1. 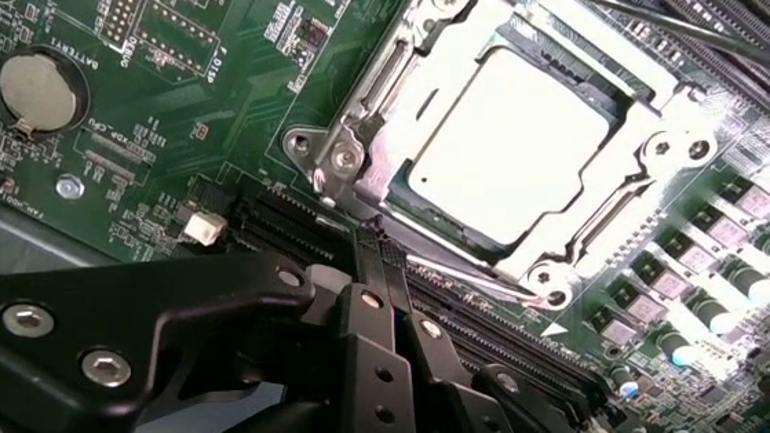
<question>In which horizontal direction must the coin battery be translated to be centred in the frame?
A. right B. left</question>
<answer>A</answer>
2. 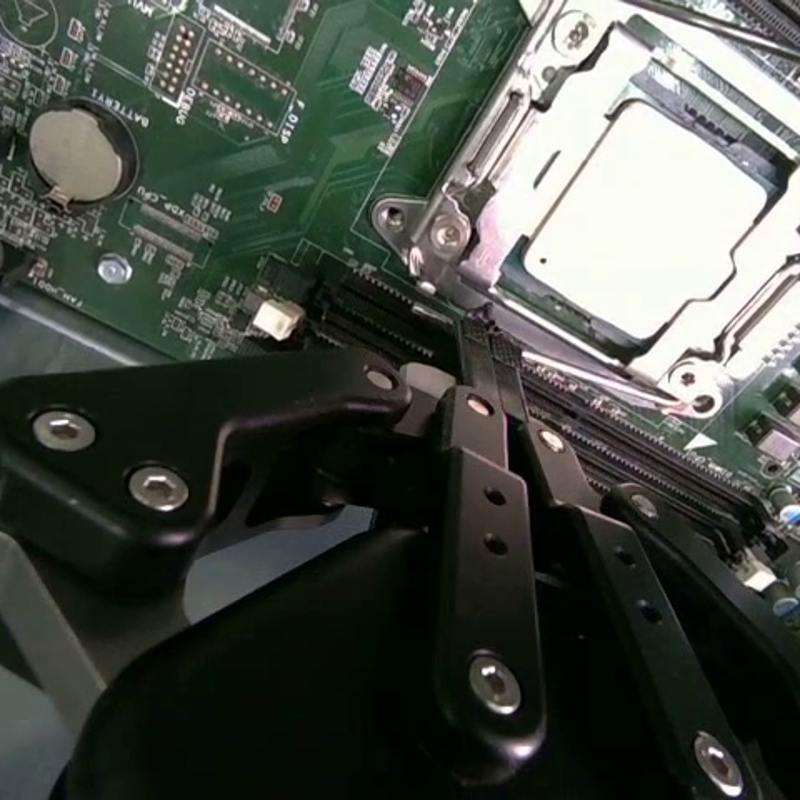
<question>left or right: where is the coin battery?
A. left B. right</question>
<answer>A</answer>
